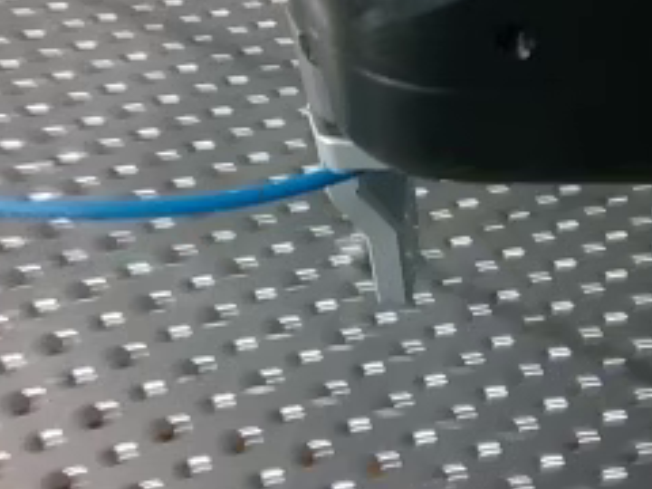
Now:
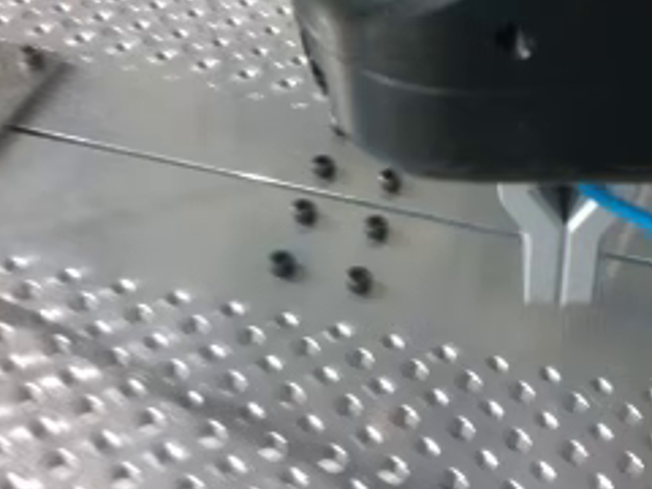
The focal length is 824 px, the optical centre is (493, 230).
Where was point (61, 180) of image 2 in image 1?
out of view
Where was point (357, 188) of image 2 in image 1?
out of view
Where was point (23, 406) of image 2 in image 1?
out of view
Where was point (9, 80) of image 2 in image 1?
out of view
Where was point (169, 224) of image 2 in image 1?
out of view
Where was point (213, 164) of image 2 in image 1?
out of view
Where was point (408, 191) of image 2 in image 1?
out of view
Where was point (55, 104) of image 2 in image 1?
out of view
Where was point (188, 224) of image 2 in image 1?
out of view
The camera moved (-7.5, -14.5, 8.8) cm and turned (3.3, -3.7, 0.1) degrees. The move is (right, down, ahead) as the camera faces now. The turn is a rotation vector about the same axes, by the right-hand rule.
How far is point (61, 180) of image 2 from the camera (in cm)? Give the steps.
Match in image 1: out of view, so can't triangulate
Estimated depth ≈ 33.7 cm
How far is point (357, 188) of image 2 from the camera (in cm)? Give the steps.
Match in image 1: out of view, so can't triangulate
Estimated depth ≈ 36.2 cm
